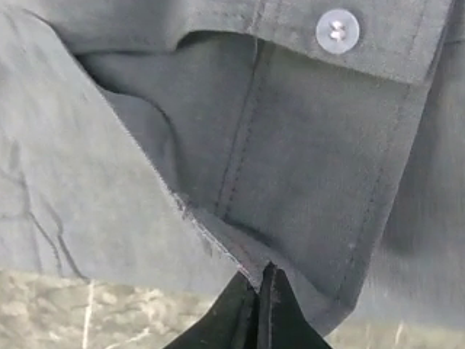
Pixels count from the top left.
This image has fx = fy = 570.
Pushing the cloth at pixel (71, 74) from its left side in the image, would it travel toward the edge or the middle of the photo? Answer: the middle
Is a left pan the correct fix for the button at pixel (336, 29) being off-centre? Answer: no
